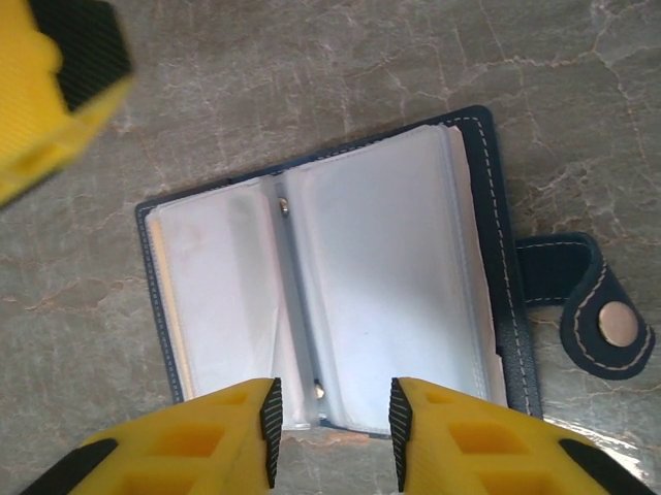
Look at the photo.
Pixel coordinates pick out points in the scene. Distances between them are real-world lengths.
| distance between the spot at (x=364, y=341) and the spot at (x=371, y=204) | 4.7 centimetres |
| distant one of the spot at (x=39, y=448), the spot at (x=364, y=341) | The spot at (x=39, y=448) |
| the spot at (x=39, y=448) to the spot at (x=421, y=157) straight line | 30.5 centimetres |
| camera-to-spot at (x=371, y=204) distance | 13.2 centimetres |
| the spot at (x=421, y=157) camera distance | 12.4 centimetres |
